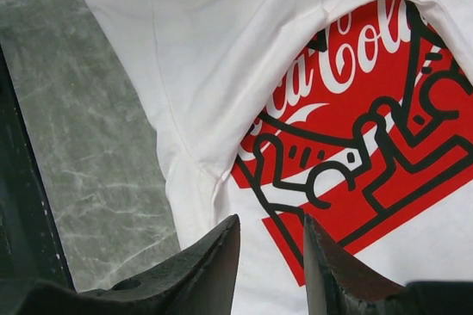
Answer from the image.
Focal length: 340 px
Direction to move the gripper sideways, toward the cloth at pixel (424, 188): right.
If the white fabric at pixel (205, 46) were picked up and set down at the cloth at pixel (424, 188), it would have traveled across the image to the right.
the on-screen vertical direction for getting the cloth at pixel (424, 188) to the white fabric at pixel (205, 46) is up
